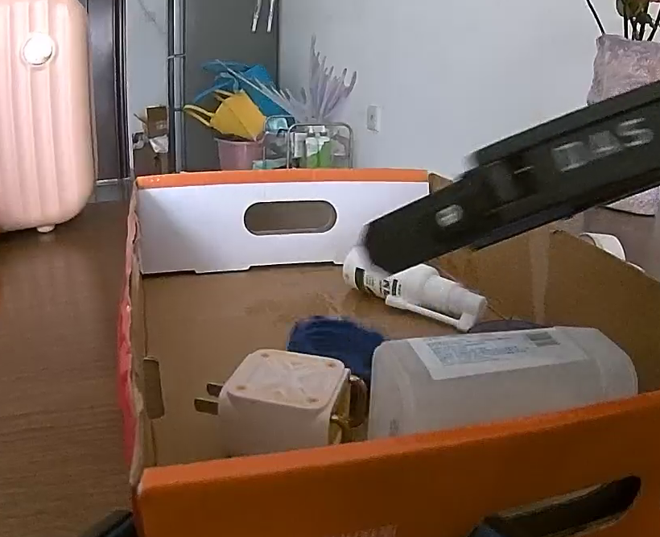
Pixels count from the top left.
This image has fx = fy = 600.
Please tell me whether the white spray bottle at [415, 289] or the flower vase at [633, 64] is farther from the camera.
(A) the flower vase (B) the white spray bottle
(A)
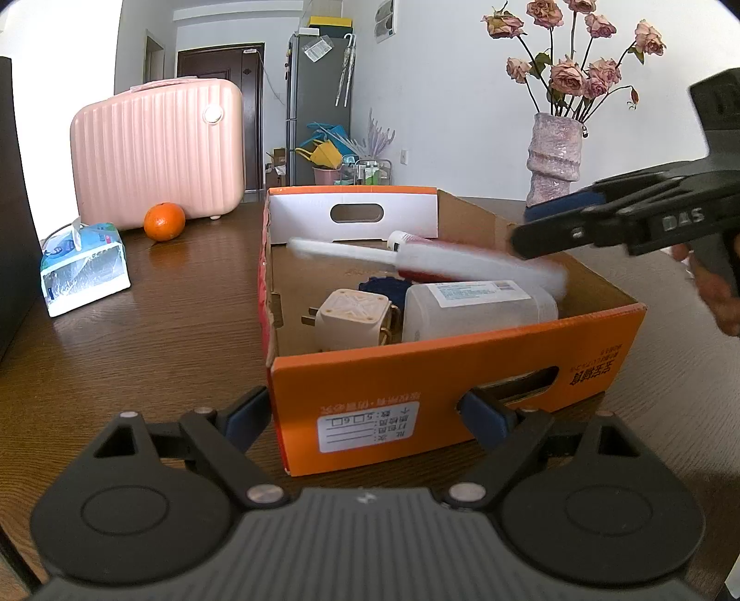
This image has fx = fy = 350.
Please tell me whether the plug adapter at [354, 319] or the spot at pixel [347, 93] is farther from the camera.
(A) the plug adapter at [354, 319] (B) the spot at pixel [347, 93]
(B)
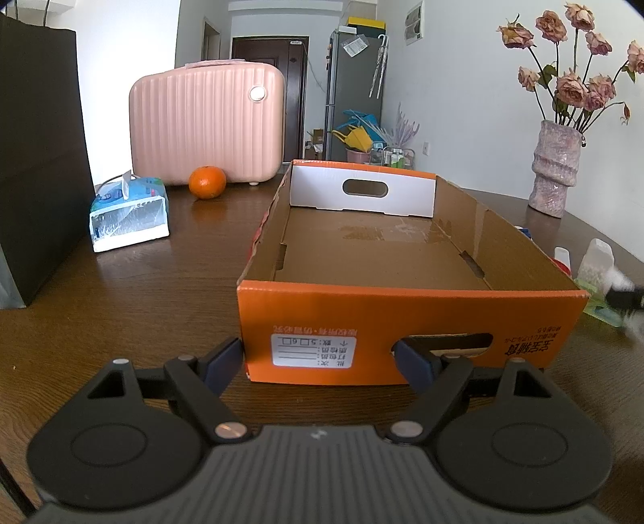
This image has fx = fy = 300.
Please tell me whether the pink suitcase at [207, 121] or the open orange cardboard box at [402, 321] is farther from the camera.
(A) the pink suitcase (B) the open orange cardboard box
(A)
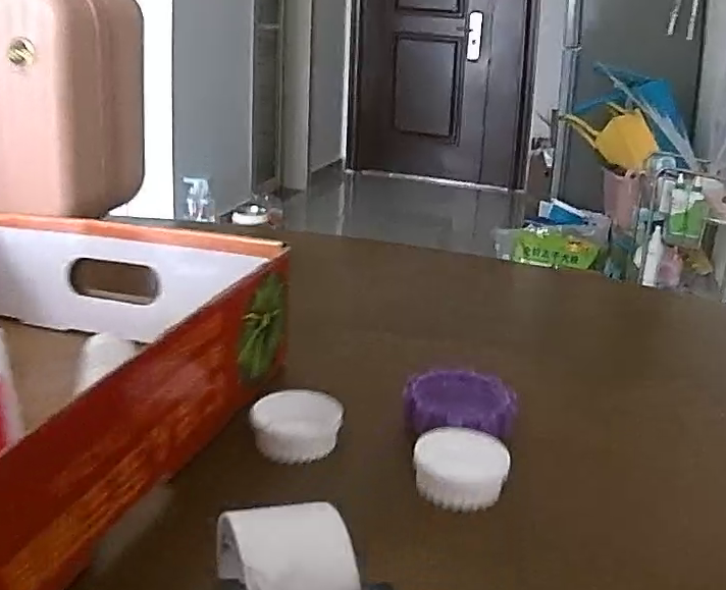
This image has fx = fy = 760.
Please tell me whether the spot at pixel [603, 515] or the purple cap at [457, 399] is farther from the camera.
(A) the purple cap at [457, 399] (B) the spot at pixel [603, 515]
(A)
